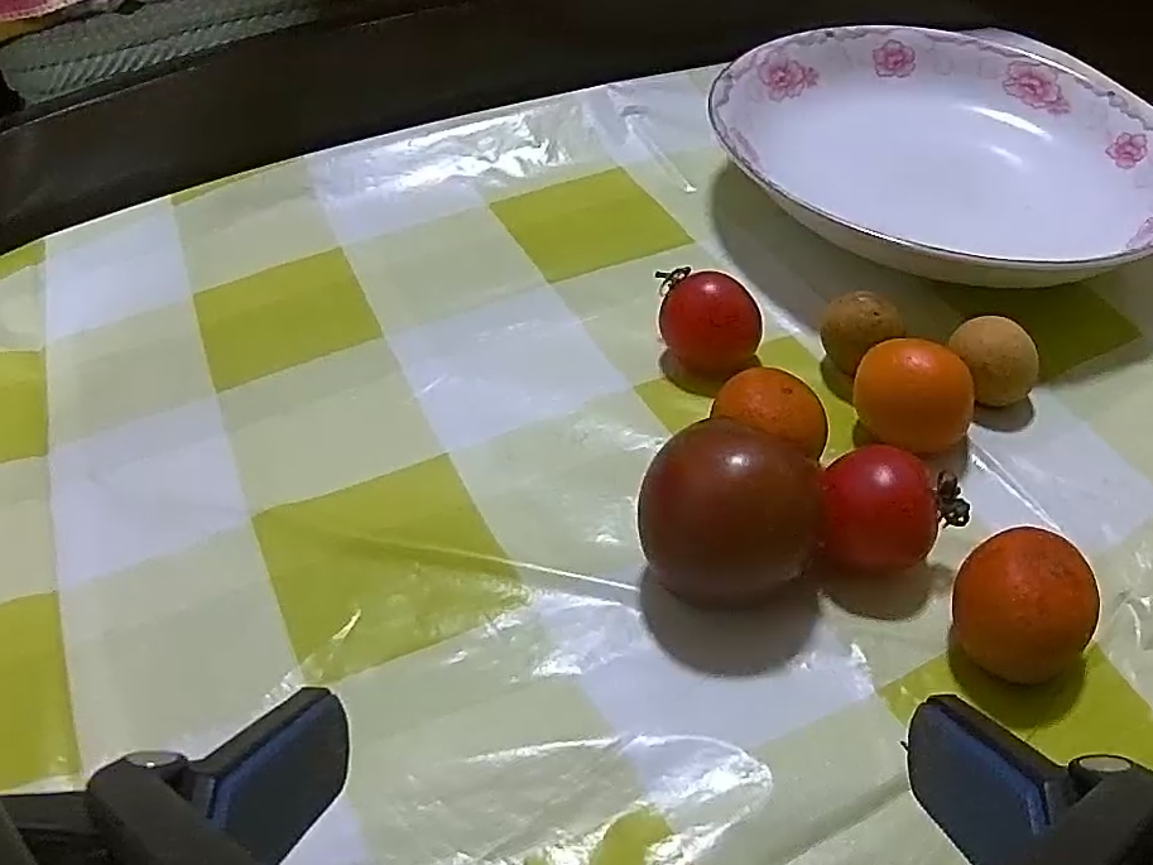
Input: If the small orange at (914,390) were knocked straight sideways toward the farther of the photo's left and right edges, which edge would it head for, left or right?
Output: left
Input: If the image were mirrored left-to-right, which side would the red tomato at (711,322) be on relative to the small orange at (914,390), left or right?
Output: right
